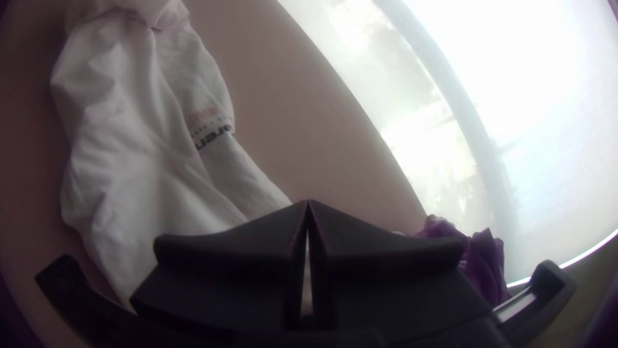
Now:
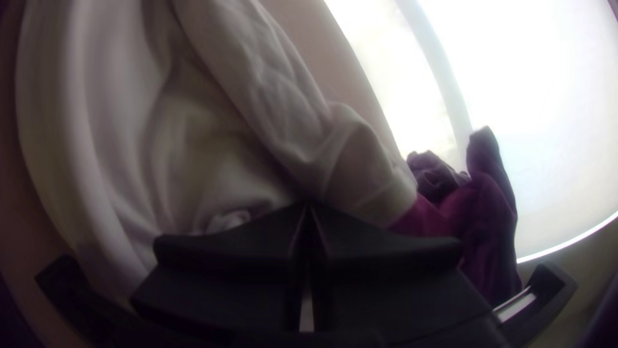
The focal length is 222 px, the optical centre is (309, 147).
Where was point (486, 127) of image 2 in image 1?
[485, 230]
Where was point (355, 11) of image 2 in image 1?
[363, 59]
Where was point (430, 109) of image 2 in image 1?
[450, 149]
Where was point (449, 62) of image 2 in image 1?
[465, 97]
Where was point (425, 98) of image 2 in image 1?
[444, 139]
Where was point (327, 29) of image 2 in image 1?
[336, 107]
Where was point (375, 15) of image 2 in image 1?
[384, 60]
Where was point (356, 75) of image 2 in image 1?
[371, 147]
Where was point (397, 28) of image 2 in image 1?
[408, 71]
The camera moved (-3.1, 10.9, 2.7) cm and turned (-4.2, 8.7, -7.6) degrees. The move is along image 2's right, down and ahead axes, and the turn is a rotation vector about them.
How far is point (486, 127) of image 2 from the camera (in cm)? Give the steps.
In image 1: (485, 230)
Lens distortion: too large to triangulate
Depth by eye ≈ 16.0 cm
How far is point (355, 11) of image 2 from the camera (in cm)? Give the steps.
In image 1: (363, 59)
Lens distortion: too large to triangulate
Depth by eye ≈ 49.8 cm
